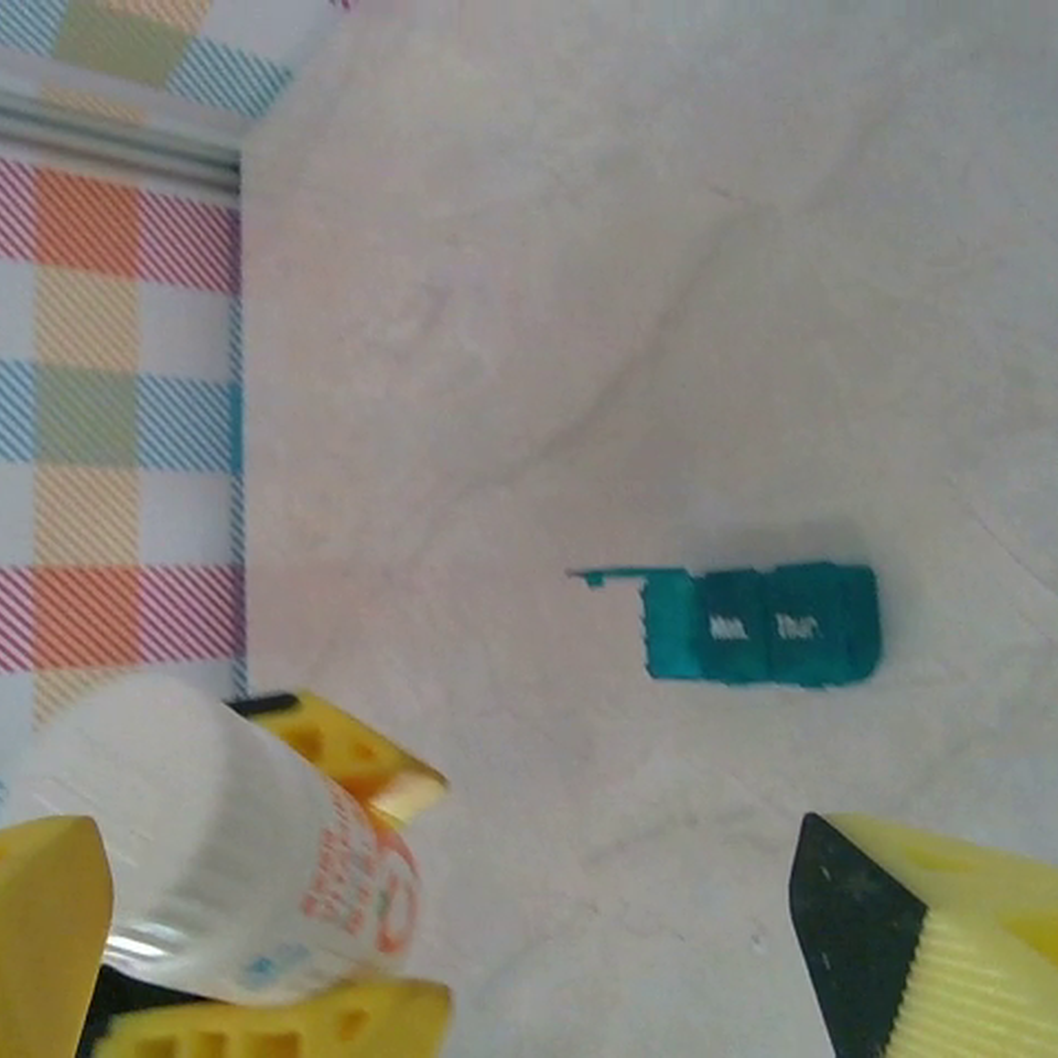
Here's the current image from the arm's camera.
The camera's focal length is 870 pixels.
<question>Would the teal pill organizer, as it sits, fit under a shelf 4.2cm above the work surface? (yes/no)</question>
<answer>Yes.</answer>
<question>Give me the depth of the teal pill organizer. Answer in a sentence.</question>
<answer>By my estimate, the teal pill organizer is 28cm from the camera.</answer>
